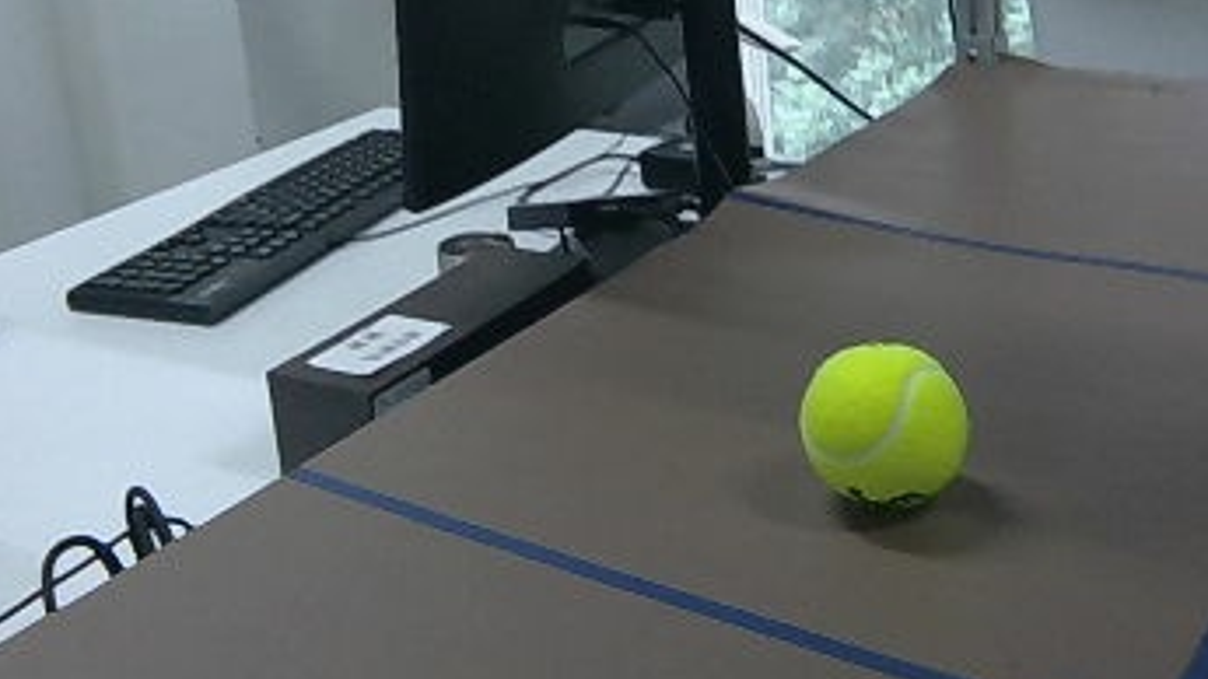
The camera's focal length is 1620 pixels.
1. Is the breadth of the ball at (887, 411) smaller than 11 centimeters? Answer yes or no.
yes
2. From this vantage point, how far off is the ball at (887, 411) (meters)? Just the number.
0.647
